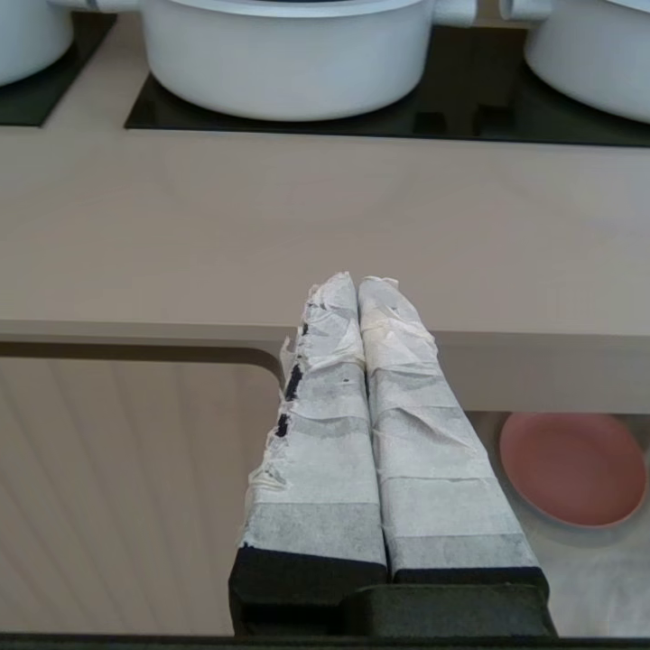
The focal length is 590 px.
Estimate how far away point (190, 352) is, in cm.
41.0
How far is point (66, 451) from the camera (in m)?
0.488
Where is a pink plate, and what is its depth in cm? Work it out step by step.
Pixel: (569, 452)
Opposite edges: (504, 470), (645, 470)
Apparent size = 645 − 504 = 141 px
Real size ≈ 19.1 cm
Depth = focal length × real size / apparent size = 590 × 19.1 / 141 = 79.9 cm
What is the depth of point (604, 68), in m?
0.610
